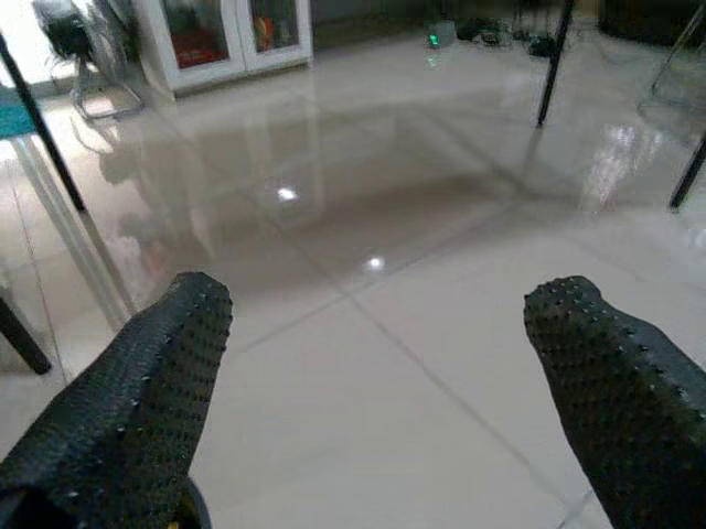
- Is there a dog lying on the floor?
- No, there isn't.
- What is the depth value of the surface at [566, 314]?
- Maybe 8.7 centimetres.
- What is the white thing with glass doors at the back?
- A cabinet.
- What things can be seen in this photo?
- A shiny tiled floor, a white cabinet with glass doors, a fan, thin dark legs and two black textured gripper fingers.
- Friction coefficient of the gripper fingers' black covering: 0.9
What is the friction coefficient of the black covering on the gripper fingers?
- 0.9
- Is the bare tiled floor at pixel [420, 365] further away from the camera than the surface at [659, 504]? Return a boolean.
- true
